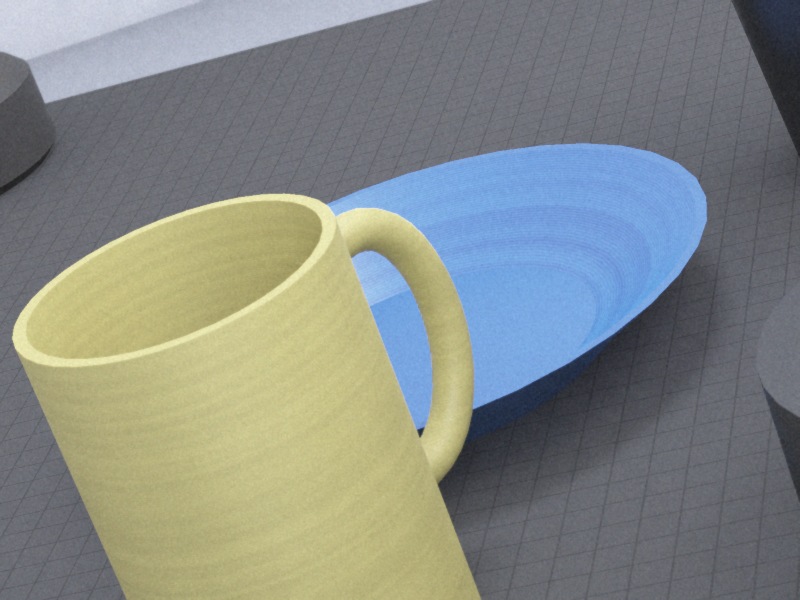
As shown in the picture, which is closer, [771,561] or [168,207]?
[771,561]

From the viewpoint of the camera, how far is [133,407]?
1.801 feet

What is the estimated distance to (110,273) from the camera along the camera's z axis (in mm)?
605

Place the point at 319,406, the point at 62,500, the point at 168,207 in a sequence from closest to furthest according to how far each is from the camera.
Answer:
the point at 319,406, the point at 62,500, the point at 168,207

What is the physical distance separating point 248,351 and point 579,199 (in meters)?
0.24

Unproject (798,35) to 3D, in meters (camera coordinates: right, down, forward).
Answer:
(0.108, -0.072, 0.737)

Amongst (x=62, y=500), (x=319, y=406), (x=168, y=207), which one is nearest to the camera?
(x=319, y=406)

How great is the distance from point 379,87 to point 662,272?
279mm

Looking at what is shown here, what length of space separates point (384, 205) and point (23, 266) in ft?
0.56

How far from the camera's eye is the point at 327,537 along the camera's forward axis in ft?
1.85

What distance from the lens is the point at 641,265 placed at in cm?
72.3

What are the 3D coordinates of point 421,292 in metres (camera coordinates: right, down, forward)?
(0.005, -0.002, 0.629)

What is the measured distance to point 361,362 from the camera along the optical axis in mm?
568

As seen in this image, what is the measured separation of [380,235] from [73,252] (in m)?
0.32

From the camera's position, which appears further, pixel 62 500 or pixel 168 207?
pixel 168 207

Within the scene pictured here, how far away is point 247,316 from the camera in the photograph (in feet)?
1.79

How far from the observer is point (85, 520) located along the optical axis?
2.382 feet

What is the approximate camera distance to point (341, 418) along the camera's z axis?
56.2 cm

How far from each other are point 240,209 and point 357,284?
0.137 ft

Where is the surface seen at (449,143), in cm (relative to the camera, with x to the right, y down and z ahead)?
(1.6, -5.1, 88.6)

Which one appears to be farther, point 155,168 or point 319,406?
point 155,168

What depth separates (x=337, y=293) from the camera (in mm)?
562

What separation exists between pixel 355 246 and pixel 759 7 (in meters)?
0.18
